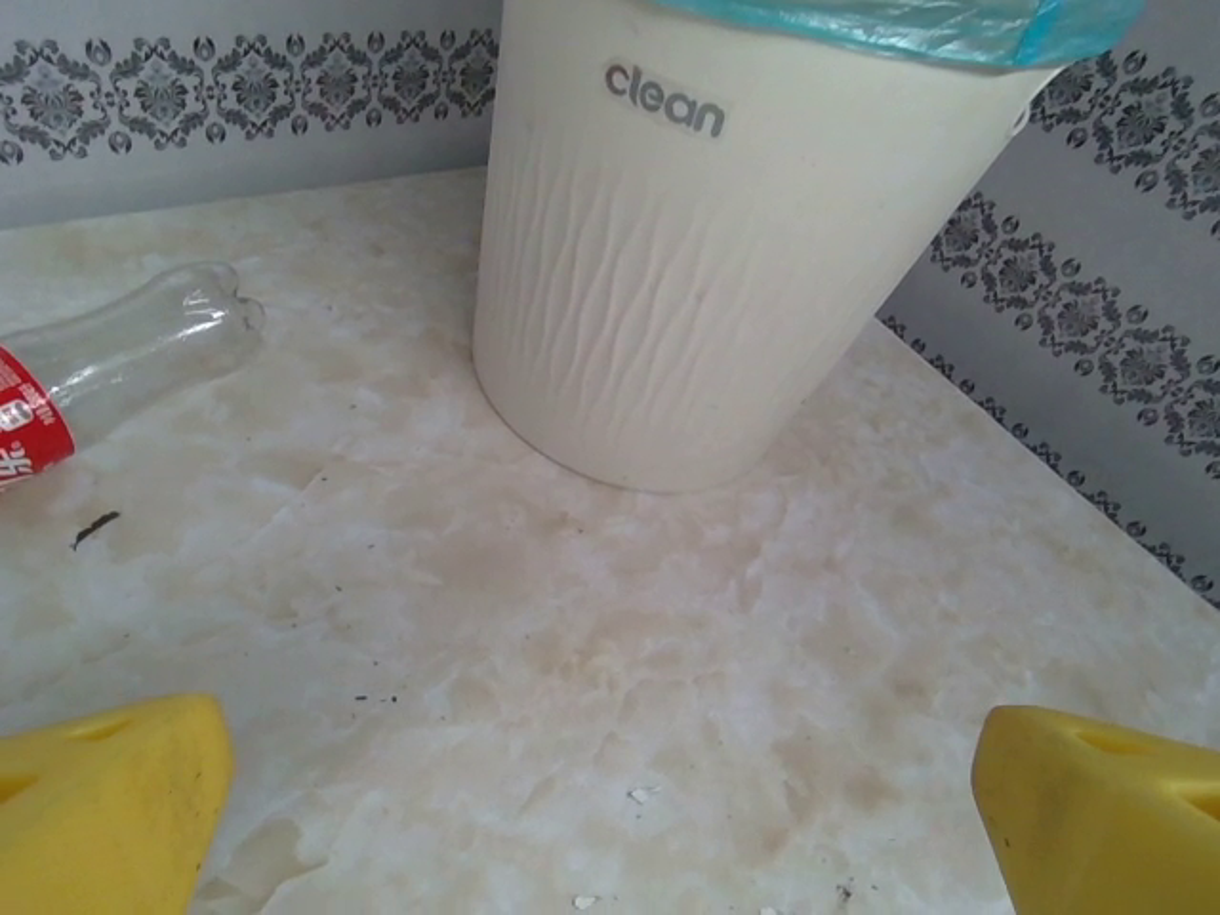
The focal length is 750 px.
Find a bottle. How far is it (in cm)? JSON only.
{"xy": [115, 363], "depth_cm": 36.7}
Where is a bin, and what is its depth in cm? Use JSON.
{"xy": [725, 286], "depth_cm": 33.7}
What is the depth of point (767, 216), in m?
0.307
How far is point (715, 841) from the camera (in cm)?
33.5
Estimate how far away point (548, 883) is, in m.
0.307
